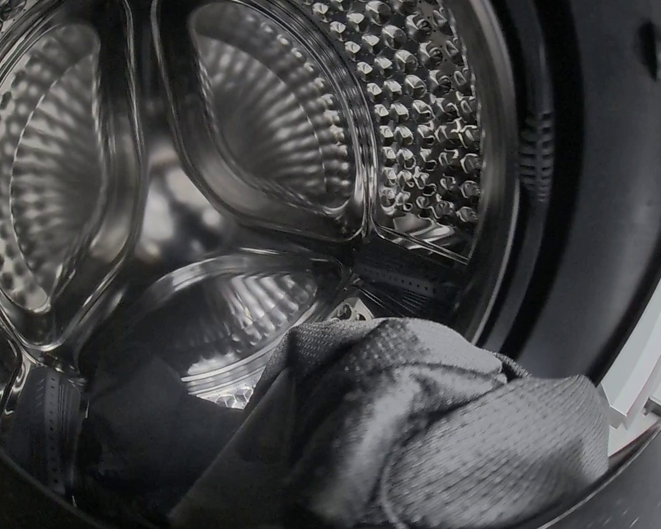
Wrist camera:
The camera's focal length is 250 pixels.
Farther one, point (234,322) or point (132,381)? -> point (234,322)
Farther one, point (113,330) or point (371,107)? -> point (371,107)
Farther one, point (265,159) or point (294,268)? -> point (294,268)
depth of point (197,54)
In m, please. -> 0.163m
Straight-line distance, point (294,268) to point (113,330)? In m, please. -> 0.227m
